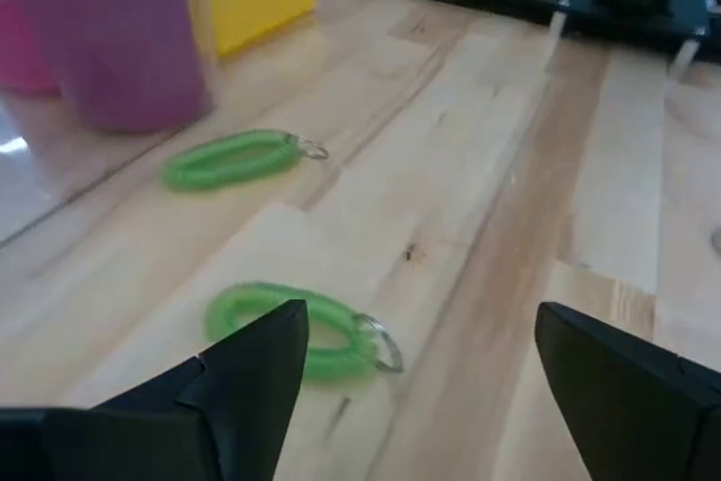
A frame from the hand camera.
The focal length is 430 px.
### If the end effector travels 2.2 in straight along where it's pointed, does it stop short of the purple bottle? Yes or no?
Yes

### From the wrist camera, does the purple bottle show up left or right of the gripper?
In the photo, the purple bottle is found to the left of the gripper.

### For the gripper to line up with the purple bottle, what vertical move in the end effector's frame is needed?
In the end effector frame, the vertical misalignment between the approach axis and the purple bottle is 2.8 in up.

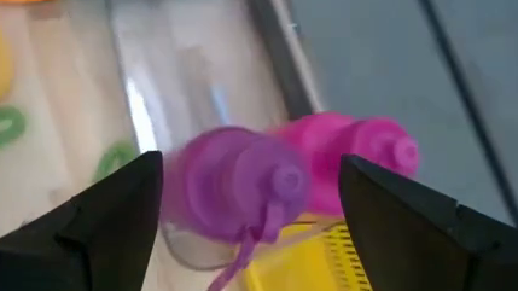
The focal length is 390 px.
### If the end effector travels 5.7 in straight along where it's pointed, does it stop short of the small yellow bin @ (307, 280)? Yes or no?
Yes

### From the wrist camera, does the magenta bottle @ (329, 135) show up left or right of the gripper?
In the photo, the magenta bottle @ (329, 135) is found to the right of the gripper.

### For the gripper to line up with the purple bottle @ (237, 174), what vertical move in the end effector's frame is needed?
In the end effector frame, the vertical misalignment between the approach axis and the purple bottle @ (237, 174) is 1.9 in down.

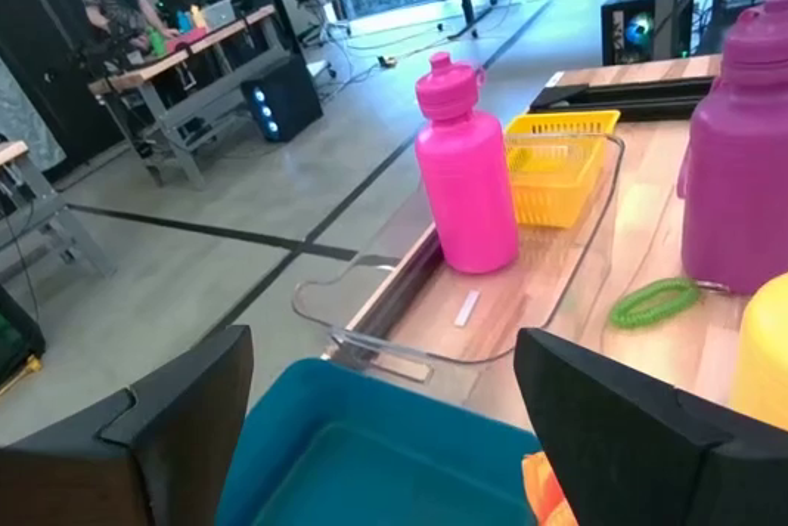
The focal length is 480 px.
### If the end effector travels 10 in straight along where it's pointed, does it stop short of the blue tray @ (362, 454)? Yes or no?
No

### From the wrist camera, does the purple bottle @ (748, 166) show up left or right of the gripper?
In the photo, the purple bottle @ (748, 166) is found to the right of the gripper.

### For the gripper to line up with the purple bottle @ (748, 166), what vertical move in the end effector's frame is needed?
In the end effector frame, the vertical misalignment between the approach axis and the purple bottle @ (748, 166) is 0.5 in up.

